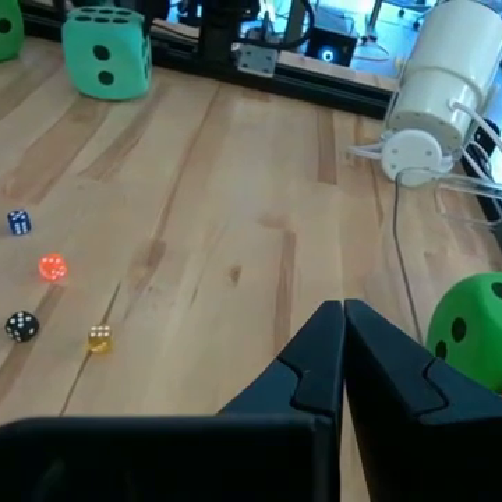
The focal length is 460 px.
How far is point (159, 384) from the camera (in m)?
0.287
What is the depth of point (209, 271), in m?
0.369
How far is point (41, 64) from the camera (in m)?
0.552
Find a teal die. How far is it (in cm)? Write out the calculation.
Pixel: (105, 29)
Edge pixels: (64, 53), (149, 53)
Span in pixels = 149 − 64 = 85 px
True span ≈ 8.8 cm
Distance from the camera = focal length × true span ÷ span in pixels = 460 × 8.8 ÷ 85 = 47.6 cm
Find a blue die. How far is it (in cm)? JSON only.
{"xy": [18, 216], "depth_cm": 34.5}
